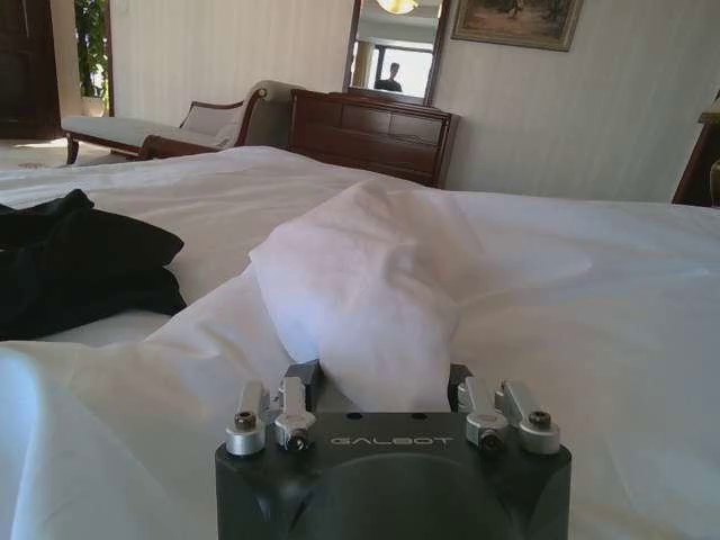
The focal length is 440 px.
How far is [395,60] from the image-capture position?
3199 mm

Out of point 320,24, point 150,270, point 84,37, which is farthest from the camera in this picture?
point 84,37

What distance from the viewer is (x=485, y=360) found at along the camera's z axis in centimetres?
31.2

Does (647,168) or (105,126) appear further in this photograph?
(105,126)

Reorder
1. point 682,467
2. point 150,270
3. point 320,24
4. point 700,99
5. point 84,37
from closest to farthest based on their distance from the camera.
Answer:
1. point 682,467
2. point 150,270
3. point 700,99
4. point 320,24
5. point 84,37

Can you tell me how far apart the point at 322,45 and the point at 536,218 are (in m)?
3.435

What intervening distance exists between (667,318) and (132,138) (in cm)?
368.9

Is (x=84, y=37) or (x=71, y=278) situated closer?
(x=71, y=278)

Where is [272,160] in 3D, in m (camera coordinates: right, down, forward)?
(-0.262, -0.363, 1.417)

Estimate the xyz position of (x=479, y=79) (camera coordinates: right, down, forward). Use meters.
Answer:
(0.881, -1.365, 3.086)

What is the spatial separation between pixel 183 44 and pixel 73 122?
1.104 meters

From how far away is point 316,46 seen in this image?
11.073ft

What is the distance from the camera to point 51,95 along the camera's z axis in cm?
428.3

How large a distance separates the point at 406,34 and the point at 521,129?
1.061 metres

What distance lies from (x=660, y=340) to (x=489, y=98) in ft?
10.311

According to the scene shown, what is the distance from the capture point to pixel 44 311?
0.403 m

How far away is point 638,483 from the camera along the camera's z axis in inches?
9.71

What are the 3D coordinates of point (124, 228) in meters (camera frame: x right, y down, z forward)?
(-0.249, -0.048, 0.474)

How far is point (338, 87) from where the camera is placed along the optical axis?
3412mm

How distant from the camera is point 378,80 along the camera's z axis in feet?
10.767

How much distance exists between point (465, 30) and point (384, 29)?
57.3cm

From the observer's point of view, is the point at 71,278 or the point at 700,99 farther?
the point at 700,99

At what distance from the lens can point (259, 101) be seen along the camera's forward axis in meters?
2.921
